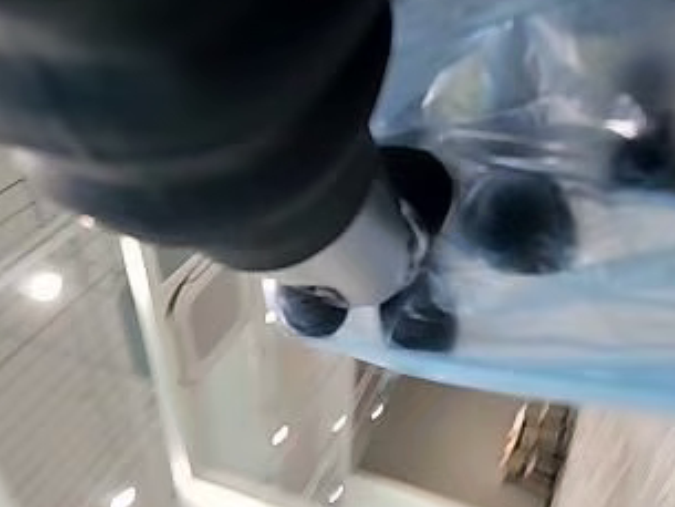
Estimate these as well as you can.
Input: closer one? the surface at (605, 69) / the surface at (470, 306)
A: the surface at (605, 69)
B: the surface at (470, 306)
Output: A
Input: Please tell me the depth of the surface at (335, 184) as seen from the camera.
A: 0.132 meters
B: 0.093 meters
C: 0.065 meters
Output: C
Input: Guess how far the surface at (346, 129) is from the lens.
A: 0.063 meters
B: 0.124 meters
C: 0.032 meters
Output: A
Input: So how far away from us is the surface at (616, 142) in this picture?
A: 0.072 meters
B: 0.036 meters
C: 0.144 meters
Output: C
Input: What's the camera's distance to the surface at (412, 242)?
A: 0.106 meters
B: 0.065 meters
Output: A
